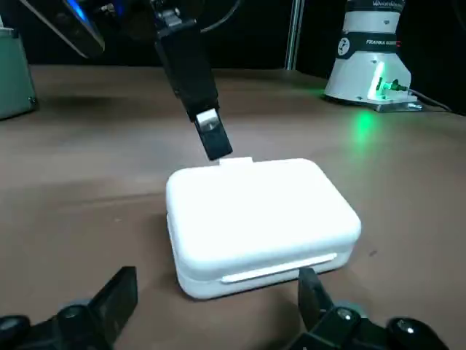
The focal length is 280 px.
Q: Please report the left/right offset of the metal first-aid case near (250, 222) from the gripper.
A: right by 1.7 cm
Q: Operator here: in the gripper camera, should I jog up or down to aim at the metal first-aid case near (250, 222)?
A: up
